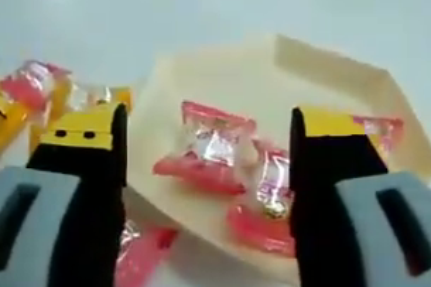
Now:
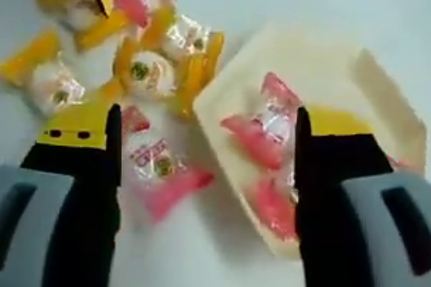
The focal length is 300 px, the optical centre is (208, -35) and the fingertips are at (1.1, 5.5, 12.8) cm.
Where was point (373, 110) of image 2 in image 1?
[318, 85]
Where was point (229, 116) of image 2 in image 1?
[159, 161]
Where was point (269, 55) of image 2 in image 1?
[173, 85]
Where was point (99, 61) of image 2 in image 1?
[15, 158]
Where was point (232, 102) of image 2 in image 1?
[156, 146]
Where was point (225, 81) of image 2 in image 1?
[139, 128]
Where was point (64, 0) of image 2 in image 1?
out of view
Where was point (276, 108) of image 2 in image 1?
[205, 133]
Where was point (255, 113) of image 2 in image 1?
[185, 147]
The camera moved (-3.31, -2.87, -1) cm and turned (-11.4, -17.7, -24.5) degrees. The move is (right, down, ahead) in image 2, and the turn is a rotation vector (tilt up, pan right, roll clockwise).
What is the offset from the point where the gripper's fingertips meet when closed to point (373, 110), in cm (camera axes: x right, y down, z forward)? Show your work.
In image 1: (318, 85)
Lens distortion: too large to triangulate
Depth ~ 22.9 cm
Right of the camera ~ 15.8 cm
Down from the camera ~ 13.9 cm
From the fingertips = (right, down, depth) - fingertips = (15.8, 13.9, 22.9) - (1.1, 5.5, 12.8) = (14.7, 8.4, 10.1) cm
Is that point where the fingertips would close? no
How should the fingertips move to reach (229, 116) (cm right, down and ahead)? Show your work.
In image 1: (159, 161)
Lens distortion: too large to triangulate
Depth ~ 18.7 cm
Right of the camera ~ 1.5 cm
Down from the camera ~ 10.4 cm
From the fingertips = (right, down, depth) - fingertips = (1.5, 10.4, 18.7) - (1.1, 5.5, 12.8) = (0.4, 4.9, 5.9) cm
Is that point where the fingertips would close? no
